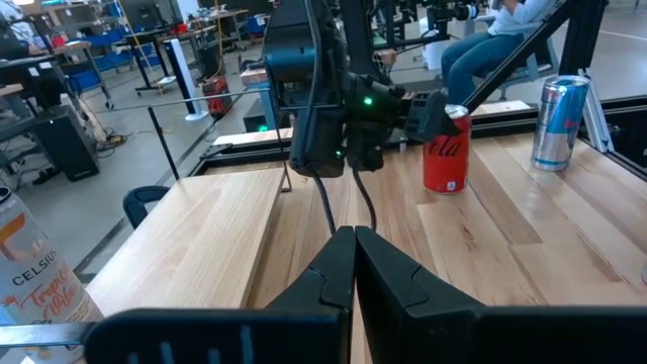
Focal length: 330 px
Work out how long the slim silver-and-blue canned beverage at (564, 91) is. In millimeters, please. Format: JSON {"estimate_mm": 139}
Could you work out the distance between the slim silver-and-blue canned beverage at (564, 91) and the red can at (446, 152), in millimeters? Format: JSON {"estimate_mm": 177}
